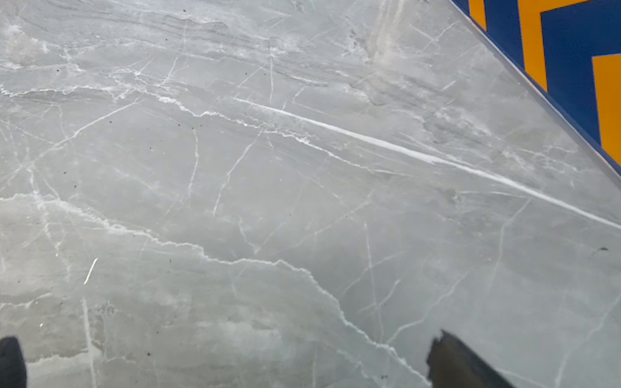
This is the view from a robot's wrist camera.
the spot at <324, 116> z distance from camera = 26cm
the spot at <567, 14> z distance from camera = 34cm
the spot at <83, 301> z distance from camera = 17cm
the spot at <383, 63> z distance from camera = 29cm
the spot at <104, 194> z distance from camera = 20cm
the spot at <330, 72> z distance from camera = 28cm
